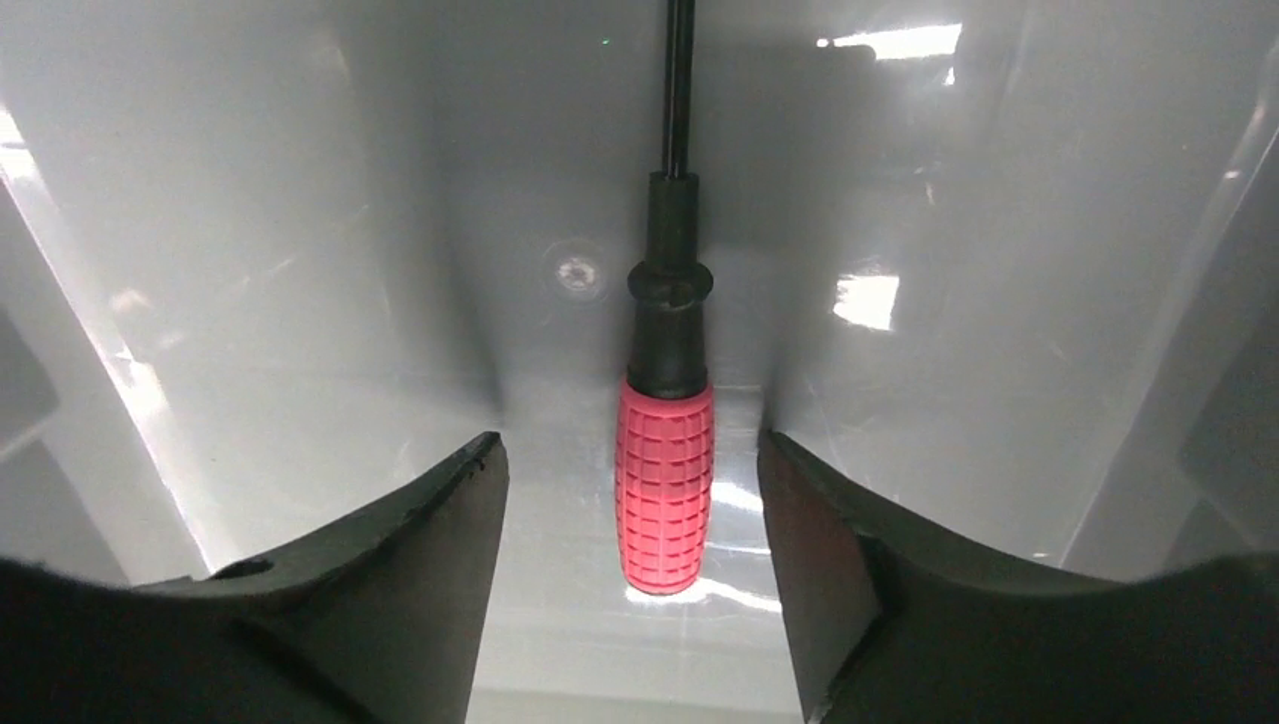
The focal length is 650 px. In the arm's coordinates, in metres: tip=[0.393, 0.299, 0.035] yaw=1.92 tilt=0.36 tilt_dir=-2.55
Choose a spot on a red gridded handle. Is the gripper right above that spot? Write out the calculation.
Red gridded handle: pixel (664, 426)
Going straight down, the gripper lands at: (634, 445)
Error right in the image ≈ 0.007 m
Error up in the image ≈ 0.011 m
Image right, in the arm's axes = (cos(yaw), sin(yaw)) = (cos(1.92), sin(1.92)) = (-0.342, 0.940)
Image up, in the arm's axes = (-sin(yaw), cos(yaw)) = (-0.940, -0.342)
Move = error right × image right + error up × image up = 0.007 × (-0.342, 0.940) + 0.011 × (-0.940, -0.342) = (-0.013, 0.003) m
New position = tip + move = (0.393, 0.299) + (-0.013, 0.003) = (0.380, 0.302) m
Distance to move = √((-0.013)² + 0.003²) = 0.013 m
Lined up (within 0.02 m)? 0.013 < 0.02, so yes
